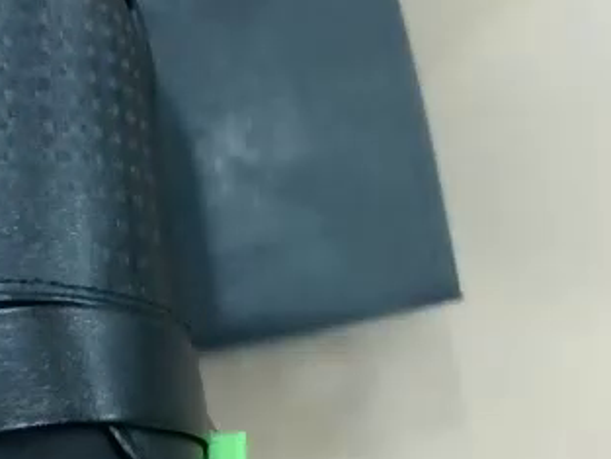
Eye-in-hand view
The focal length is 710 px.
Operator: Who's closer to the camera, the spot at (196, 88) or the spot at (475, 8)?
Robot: the spot at (196, 88)
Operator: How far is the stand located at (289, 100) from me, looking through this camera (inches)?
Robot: 12.7 in
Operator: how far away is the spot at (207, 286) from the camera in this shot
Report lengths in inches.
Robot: 12.3 in
